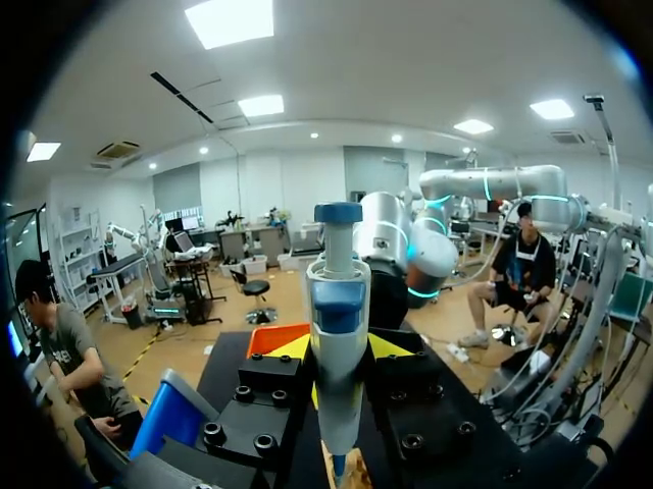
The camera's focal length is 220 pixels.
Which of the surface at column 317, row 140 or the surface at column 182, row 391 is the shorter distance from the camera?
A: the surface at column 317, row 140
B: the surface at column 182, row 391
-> B
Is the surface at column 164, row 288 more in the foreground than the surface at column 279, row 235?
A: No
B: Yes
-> B
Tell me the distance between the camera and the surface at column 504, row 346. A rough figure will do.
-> 4 feet
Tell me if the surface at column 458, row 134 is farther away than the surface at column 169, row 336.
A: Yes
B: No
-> A
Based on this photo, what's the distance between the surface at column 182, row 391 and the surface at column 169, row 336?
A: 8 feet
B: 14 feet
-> A
